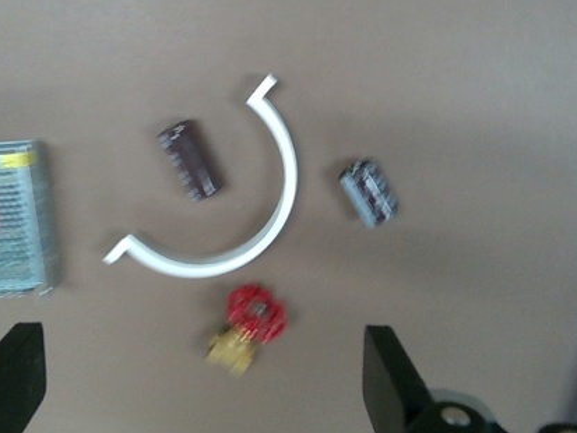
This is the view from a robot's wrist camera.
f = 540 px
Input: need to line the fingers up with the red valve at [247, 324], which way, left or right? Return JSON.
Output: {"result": "right"}
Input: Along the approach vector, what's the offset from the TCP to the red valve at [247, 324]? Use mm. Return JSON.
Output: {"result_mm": 256}
